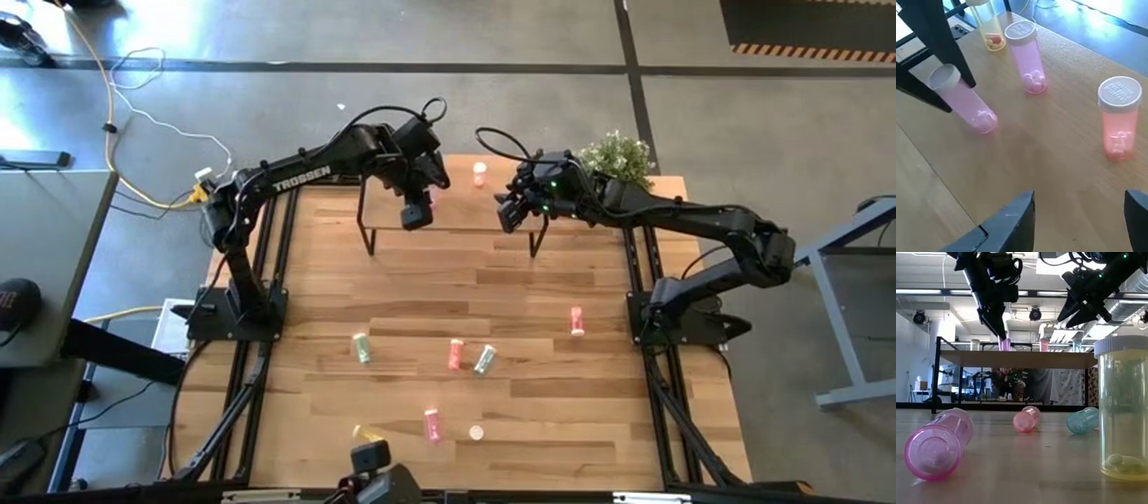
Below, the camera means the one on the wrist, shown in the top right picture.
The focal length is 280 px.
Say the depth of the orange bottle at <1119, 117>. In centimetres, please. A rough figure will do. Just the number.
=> 17
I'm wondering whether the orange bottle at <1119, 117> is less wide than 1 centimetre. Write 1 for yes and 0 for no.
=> 0
